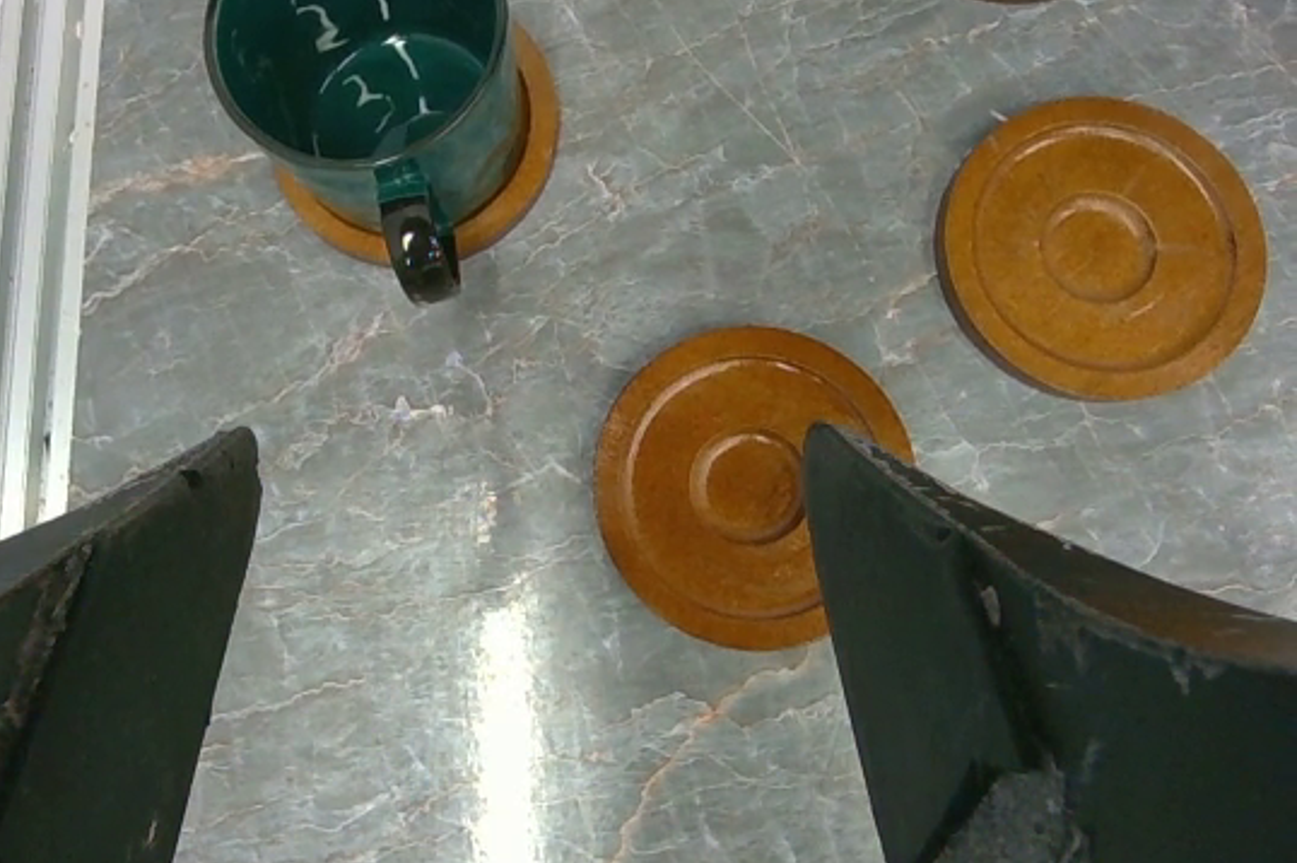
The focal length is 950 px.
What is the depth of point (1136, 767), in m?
0.07
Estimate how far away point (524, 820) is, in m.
0.32
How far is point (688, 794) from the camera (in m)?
0.32
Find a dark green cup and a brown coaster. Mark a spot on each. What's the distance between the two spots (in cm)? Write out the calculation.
Dark green cup: at (358, 25), depth ≈ 33.3 cm
Brown coaster: at (700, 473), depth ≈ 32.7 cm
Difference across the image ≈ 19.8 cm
Depth difference = 33.3 - 32.7 = 0.6 cm
Total distance = √(difference across the image² + depth difference²) = √(19.8² + 0.6²) = 19.8 cm
